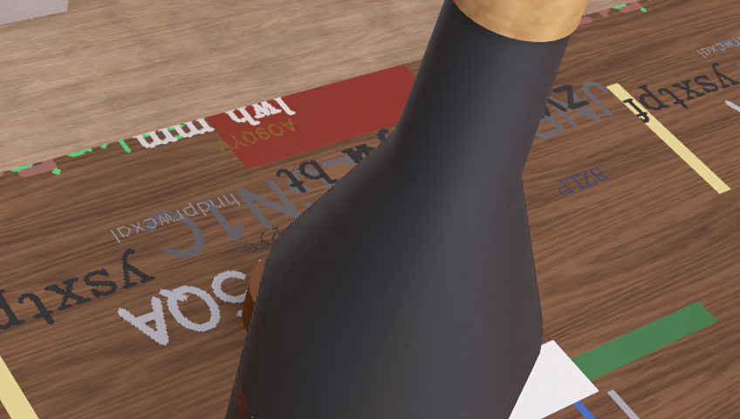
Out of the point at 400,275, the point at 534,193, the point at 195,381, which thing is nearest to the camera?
the point at 400,275

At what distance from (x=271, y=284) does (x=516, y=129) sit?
3.24 inches

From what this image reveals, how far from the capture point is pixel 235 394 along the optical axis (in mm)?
393

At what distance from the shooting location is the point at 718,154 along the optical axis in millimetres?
766

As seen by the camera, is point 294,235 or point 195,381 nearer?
point 294,235

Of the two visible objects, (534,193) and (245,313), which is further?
(534,193)

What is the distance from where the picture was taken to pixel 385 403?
343 mm

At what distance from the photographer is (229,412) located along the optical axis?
0.399m

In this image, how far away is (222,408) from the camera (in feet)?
1.859

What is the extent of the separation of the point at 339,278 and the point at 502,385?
0.165 ft

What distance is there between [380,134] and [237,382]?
0.336 metres

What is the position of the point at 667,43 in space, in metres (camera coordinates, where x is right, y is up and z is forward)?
(0.175, 0.098, 0.833)

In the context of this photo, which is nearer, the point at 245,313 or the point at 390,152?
the point at 390,152

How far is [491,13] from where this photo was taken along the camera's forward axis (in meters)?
0.292

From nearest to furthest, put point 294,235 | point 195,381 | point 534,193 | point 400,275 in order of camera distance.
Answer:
point 400,275
point 294,235
point 195,381
point 534,193

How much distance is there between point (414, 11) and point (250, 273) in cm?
160.1

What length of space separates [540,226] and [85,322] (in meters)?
0.231

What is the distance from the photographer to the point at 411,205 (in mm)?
328

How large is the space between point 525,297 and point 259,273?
26.1 centimetres

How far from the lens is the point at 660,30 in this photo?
841mm

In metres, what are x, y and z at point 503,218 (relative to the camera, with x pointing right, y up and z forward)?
(0.031, -0.002, 0.333)

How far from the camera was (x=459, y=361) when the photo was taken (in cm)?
34.2

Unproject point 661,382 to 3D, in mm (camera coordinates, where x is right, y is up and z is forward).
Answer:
(131, -78, 632)
